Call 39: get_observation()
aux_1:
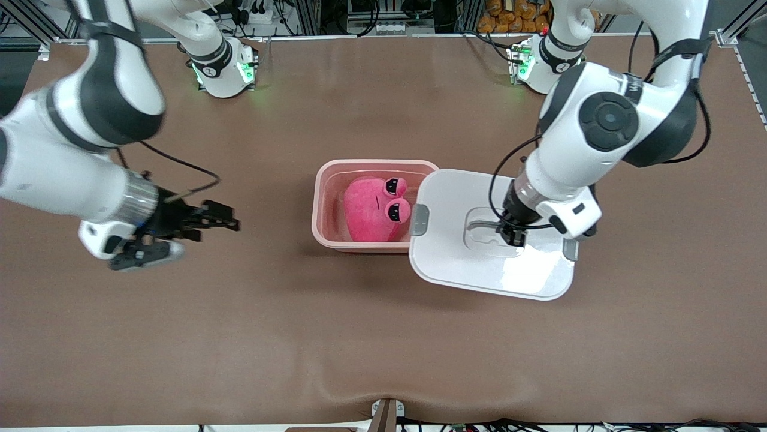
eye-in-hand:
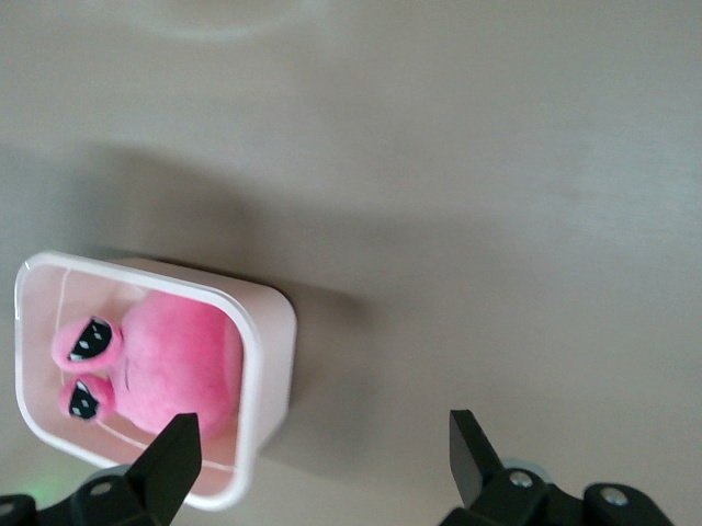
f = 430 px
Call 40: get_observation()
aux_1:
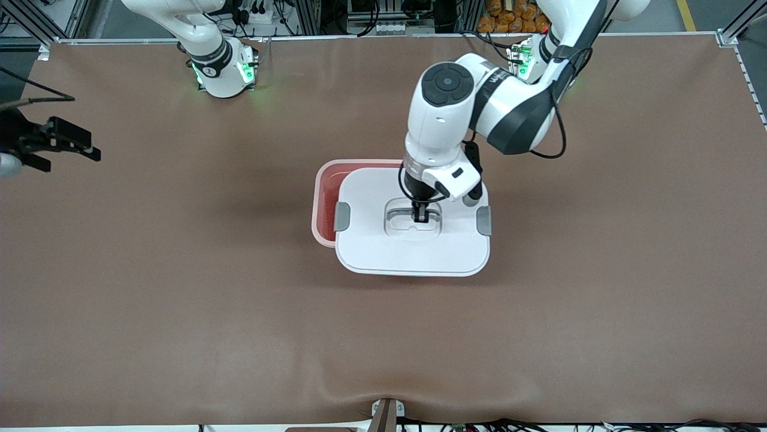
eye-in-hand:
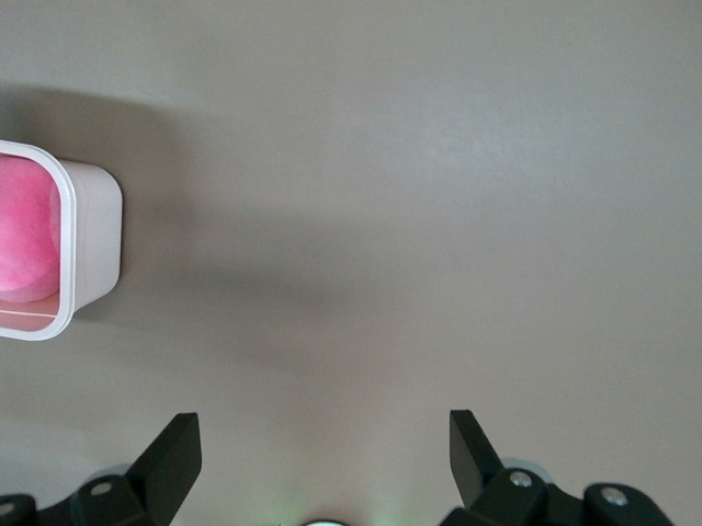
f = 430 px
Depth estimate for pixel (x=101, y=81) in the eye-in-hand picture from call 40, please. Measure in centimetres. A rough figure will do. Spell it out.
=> Fifty-nine centimetres
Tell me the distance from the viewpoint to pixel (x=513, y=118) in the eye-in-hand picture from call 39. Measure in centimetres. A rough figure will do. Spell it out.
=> Forty-three centimetres
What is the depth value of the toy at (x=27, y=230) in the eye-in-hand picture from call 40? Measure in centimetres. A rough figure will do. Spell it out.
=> Fifty-two centimetres
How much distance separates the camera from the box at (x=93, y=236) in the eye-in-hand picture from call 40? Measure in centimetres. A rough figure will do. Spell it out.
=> Fifty-four centimetres
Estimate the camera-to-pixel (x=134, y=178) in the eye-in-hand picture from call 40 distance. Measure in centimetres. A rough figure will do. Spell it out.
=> Sixty-one centimetres
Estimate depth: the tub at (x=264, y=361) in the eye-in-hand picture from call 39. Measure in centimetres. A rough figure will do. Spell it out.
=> Forty-three centimetres
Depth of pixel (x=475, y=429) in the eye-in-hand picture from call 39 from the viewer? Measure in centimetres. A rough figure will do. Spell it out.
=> Thirteen centimetres
